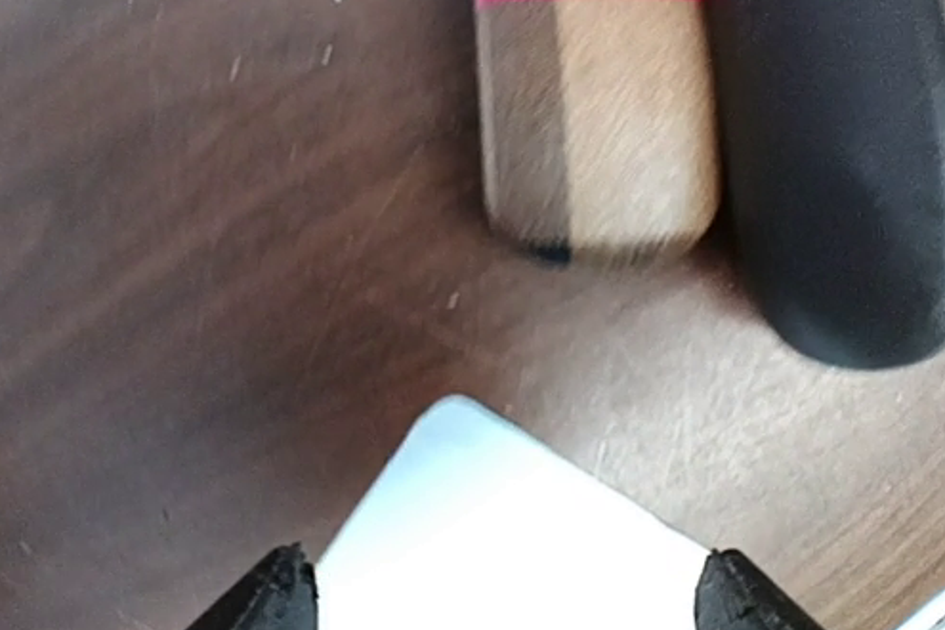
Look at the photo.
The Euclidean distance from the gripper fingertips to the black oblong case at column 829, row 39 is 12 centimetres.
